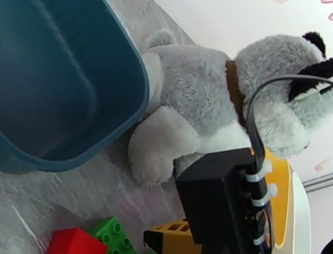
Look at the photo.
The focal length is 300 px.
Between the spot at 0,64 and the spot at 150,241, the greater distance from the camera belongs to the spot at 150,241.
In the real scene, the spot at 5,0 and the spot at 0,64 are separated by 8 cm, point to point.
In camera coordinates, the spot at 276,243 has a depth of 44 cm.
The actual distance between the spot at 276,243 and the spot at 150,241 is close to 28 cm.
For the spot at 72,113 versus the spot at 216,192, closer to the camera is the spot at 216,192.
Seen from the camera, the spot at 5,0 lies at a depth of 24 cm.
